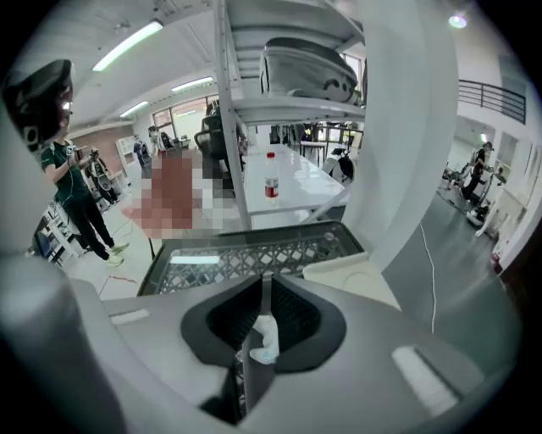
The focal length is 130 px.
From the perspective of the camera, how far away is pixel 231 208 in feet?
6.01

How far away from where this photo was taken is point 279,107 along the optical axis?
0.41 m

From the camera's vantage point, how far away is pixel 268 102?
14.37 inches

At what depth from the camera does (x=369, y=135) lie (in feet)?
0.90

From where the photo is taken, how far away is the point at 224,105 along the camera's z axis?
0.34m

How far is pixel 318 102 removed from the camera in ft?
1.20

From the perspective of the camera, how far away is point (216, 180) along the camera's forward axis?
1.94 meters

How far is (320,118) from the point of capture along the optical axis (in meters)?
0.60

